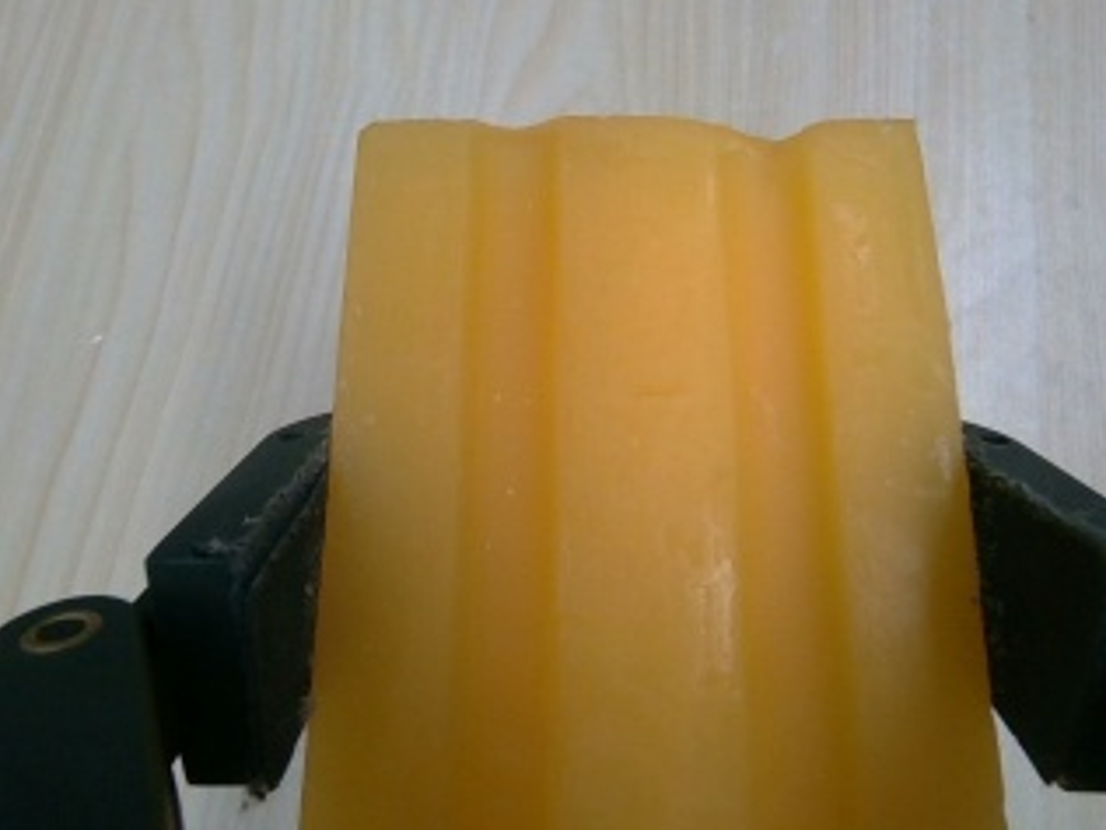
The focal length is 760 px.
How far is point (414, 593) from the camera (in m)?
0.075
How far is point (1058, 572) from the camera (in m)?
0.070
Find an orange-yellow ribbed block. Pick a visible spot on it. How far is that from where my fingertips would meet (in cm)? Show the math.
Where the fingertips would meet: at (628, 460), depth ≈ 11.4 cm
Orange-yellow ribbed block: at (649, 628), depth ≈ 7.4 cm
Ahead = object depth − fingertip depth = 7.4 − 11.4 = -4.0 cm
Right of the fingertips ≈ -0.1 cm
Down from the fingertips ≈ 1.4 cm
Total distance = √(ahead² + right² + down²) = √((-4.0)² + (-0.1)² + 1.4²) = 4.2 cm
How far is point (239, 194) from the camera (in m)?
0.232
